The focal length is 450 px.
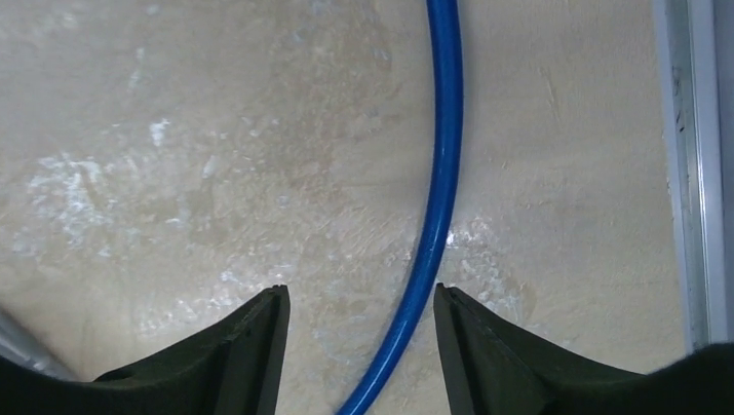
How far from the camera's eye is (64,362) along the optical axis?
0.799ft

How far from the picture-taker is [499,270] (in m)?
0.218

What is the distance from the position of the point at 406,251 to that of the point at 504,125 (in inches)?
2.89

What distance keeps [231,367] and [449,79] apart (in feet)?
0.474

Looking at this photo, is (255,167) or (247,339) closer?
(247,339)

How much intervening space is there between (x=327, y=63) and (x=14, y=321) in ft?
0.704

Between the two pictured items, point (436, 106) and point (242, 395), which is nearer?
point (242, 395)

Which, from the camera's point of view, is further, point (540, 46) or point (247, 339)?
point (540, 46)

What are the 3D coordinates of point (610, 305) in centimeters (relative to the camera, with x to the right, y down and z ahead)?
(12.2, 4.9, 22.2)

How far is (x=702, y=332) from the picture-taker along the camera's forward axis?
0.228m

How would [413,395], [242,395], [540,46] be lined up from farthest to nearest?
1. [413,395]
2. [540,46]
3. [242,395]

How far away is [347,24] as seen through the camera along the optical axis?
183mm

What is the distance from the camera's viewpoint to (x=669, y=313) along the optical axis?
22.2 cm

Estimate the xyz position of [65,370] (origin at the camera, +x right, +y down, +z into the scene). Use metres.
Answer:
(-0.165, 0.089, 0.243)

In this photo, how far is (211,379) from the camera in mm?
72

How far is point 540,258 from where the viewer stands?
0.705 ft

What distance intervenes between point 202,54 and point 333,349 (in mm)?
156

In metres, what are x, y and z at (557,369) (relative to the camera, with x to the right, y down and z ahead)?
(0.031, 0.026, 0.072)

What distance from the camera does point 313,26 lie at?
0.605 ft

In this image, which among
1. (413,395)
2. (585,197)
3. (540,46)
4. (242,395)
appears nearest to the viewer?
(242,395)

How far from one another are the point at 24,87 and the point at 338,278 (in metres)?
0.167

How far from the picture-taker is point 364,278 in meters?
0.221

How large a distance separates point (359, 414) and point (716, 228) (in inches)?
7.98
